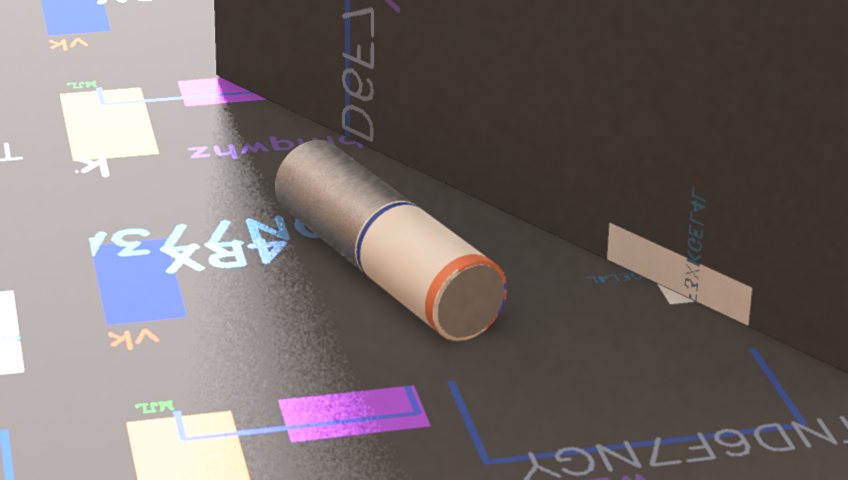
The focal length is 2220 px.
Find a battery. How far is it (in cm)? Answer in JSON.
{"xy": [391, 240], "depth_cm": 46.2}
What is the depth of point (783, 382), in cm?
44.5
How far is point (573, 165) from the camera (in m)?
0.485
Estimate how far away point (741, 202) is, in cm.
45.3
